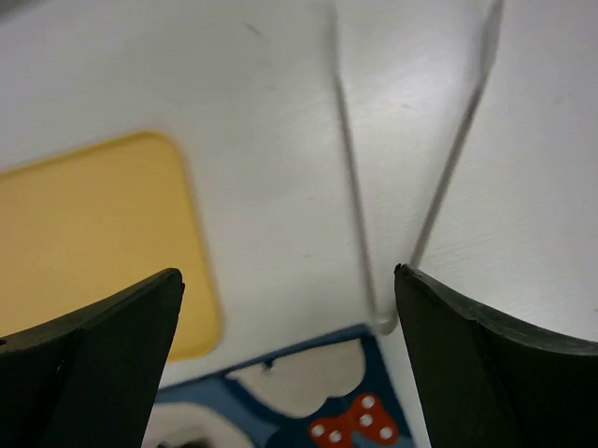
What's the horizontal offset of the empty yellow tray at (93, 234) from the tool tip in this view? 201mm left
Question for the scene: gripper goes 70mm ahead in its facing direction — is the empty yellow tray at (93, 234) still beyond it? yes
